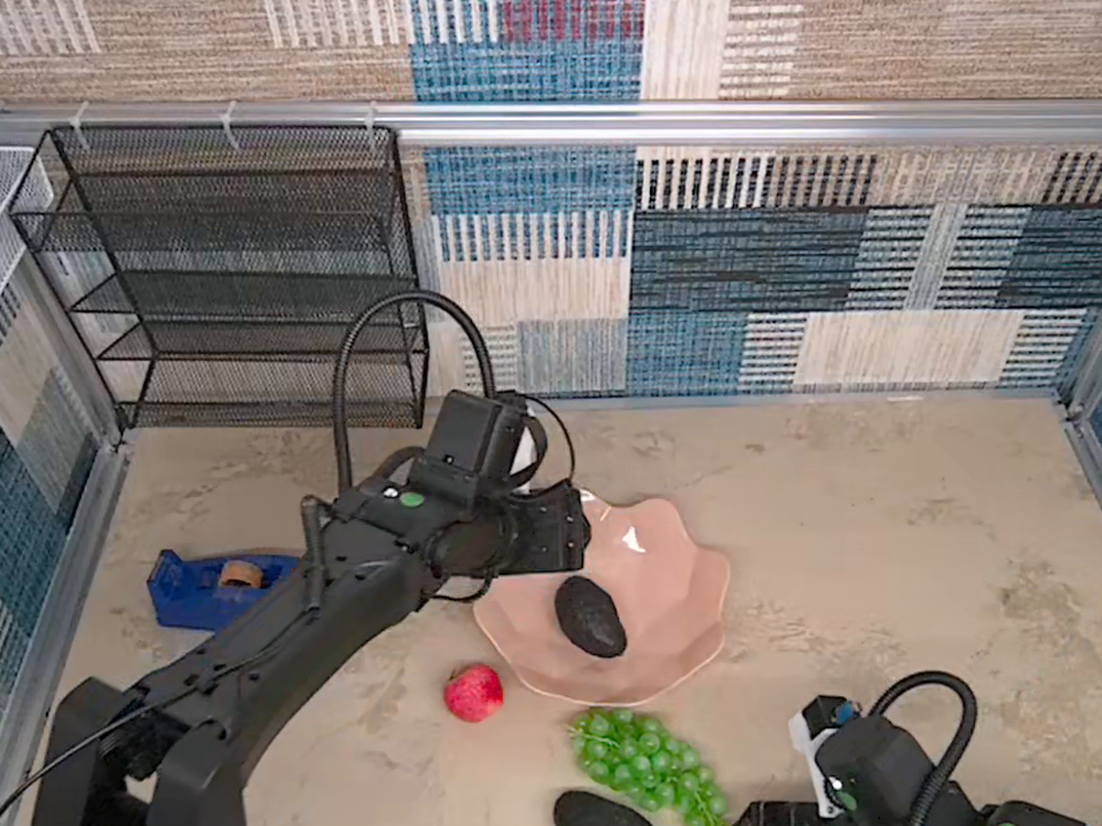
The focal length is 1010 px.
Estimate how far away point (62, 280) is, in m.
1.117
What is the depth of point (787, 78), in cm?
96.0
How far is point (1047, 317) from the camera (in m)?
1.191
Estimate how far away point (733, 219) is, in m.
1.094
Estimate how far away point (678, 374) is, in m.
1.249
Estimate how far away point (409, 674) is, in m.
1.008
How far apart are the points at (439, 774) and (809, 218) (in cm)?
69.2
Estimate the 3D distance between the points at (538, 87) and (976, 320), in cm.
58.9
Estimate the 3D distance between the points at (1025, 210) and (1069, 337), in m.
0.213
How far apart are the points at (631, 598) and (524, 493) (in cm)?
31.2
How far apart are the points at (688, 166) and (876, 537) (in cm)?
45.0
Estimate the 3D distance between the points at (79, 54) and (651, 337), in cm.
65.3
